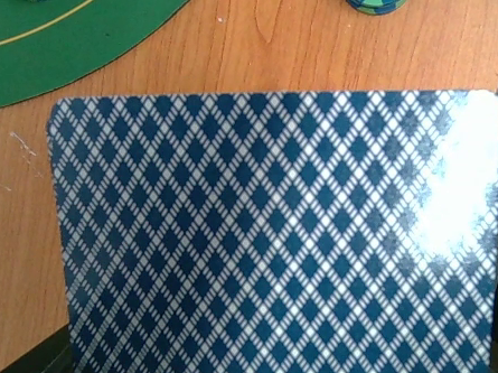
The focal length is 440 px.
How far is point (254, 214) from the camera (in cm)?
6.0
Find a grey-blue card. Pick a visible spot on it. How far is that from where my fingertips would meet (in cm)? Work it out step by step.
Where the fingertips would meet: at (269, 328), depth ≈ 9.5 cm
Grey-blue card: at (279, 254), depth ≈ 6.0 cm
Ahead = object depth - fingertip depth = 6.0 - 9.5 = -3.5 cm
Right of the fingertips ≈ 0.1 cm
Down from the fingertips ≈ -2.3 cm
Total distance = √(ahead² + right² + down²) = √((-3.5)² + 0.1² + (-2.3)²) = 4.2 cm
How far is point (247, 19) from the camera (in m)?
0.242
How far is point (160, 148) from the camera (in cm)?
6.1
